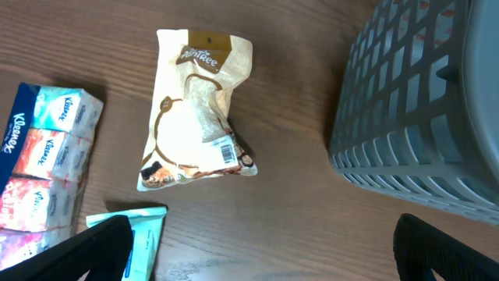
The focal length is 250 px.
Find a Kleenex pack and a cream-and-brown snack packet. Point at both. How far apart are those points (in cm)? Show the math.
Kleenex pack: pixel (43, 156), depth ≈ 27.2 cm
Cream-and-brown snack packet: pixel (198, 117), depth ≈ 33.5 cm
Offset in the image plane ≈ 16.4 cm
Depth offset = 33.5 - 27.2 = 6.3 cm
Distance = √(offset in the image plane² + depth offset²) = √(16.4² + 6.3²) = 17.6 cm
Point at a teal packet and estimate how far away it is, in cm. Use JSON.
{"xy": [144, 233], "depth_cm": 30.0}
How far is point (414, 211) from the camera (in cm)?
37.0
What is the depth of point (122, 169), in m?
0.337
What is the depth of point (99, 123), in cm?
34.5
